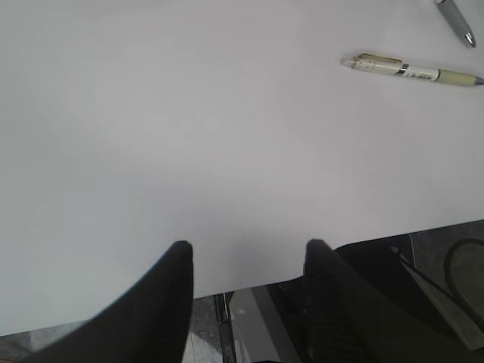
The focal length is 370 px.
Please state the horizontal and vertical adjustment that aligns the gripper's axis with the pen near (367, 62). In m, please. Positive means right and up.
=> 0.112, 0.041
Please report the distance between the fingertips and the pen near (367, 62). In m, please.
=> 0.287
